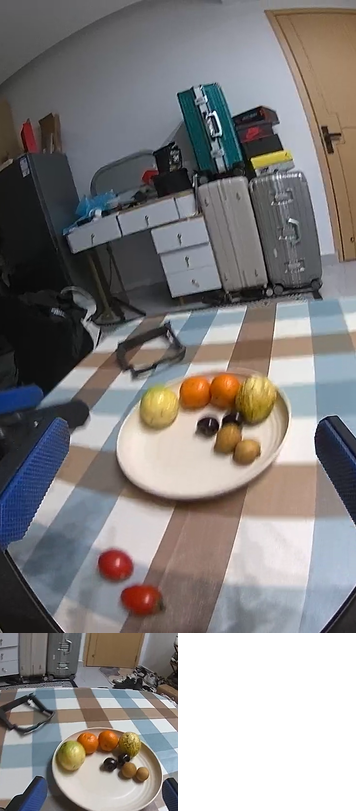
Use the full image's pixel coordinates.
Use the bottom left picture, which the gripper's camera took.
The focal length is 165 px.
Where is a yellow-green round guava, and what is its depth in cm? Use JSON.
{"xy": [71, 755], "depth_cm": 25.8}
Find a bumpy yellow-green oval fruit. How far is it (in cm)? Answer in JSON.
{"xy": [129, 744], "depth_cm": 30.8}
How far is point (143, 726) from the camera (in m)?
0.438
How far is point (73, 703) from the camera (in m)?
0.474
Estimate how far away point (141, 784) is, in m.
0.282
